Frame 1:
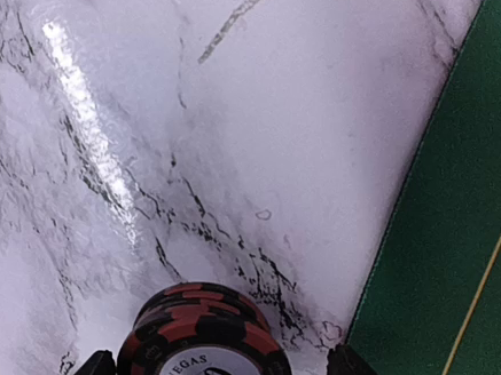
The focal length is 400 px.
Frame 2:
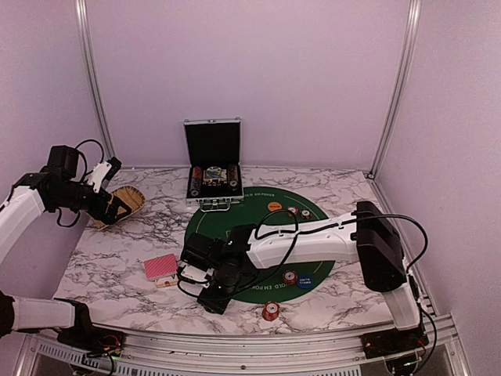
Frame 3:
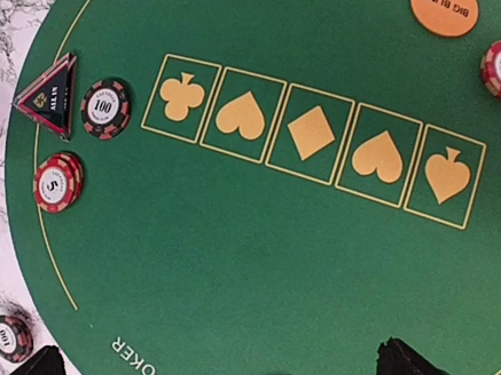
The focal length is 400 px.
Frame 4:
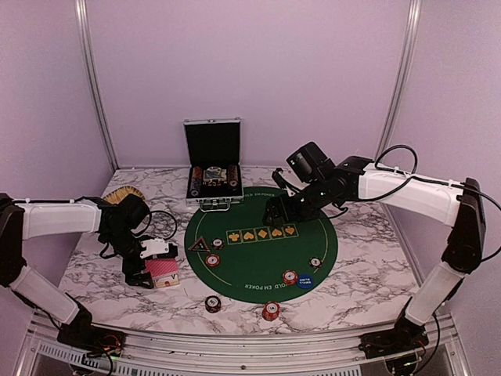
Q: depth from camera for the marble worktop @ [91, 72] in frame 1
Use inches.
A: approx. 3.6 inches
